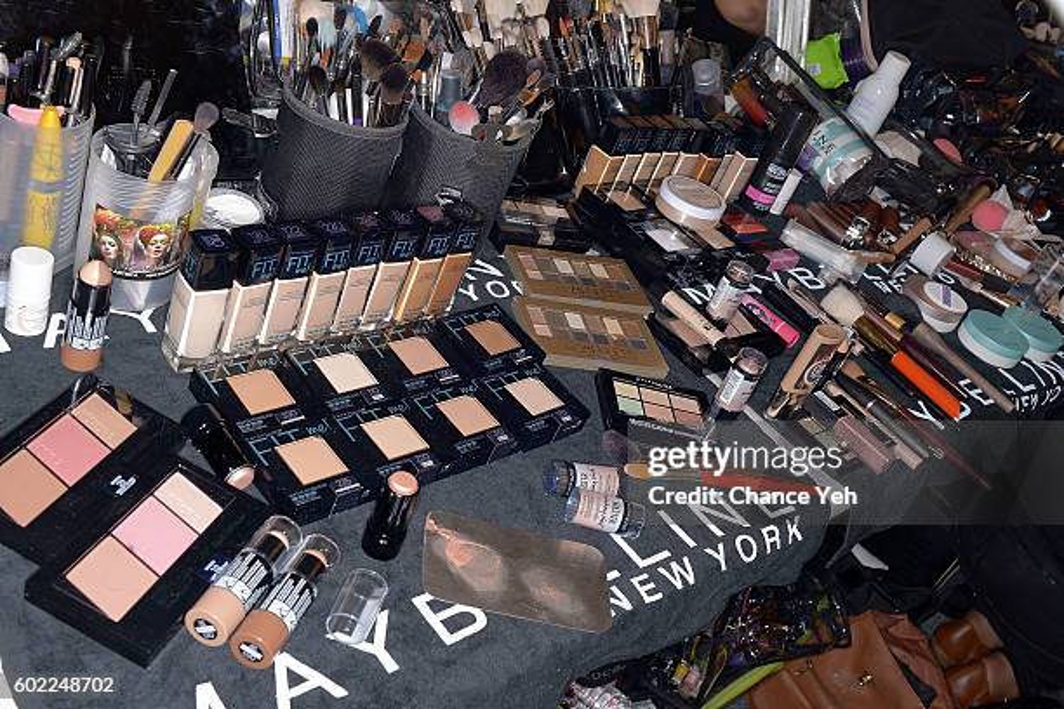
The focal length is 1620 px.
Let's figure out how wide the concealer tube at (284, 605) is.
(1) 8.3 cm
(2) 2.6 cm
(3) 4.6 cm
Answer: 2
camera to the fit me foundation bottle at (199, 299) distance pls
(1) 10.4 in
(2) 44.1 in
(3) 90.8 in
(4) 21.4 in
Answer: 2
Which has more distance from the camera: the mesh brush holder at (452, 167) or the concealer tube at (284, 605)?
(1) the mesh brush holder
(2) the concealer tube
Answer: 1
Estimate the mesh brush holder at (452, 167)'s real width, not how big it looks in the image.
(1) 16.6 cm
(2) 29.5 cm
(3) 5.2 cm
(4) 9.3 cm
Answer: 4
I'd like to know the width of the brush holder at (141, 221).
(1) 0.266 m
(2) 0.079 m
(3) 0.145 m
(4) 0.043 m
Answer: 2
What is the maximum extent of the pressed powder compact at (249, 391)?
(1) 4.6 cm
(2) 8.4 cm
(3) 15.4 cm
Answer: 2
